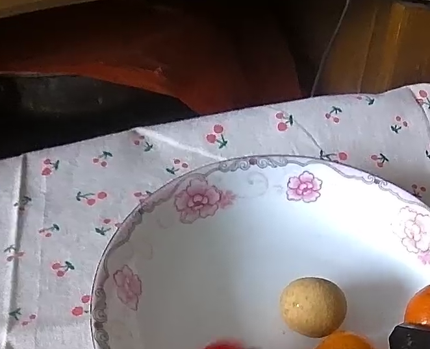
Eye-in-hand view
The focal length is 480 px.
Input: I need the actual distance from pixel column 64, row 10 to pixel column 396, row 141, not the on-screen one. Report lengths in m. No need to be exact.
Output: Just about 0.29 metres.
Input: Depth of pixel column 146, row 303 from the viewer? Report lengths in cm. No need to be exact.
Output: 21 centimetres, roughly.
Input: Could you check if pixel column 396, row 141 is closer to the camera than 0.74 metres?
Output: yes
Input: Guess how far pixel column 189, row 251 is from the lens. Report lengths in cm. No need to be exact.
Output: Depth: 24 centimetres.
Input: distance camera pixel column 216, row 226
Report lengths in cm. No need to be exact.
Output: It's 26 centimetres away.
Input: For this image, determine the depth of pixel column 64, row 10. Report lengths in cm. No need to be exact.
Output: Estimated at 39 centimetres.
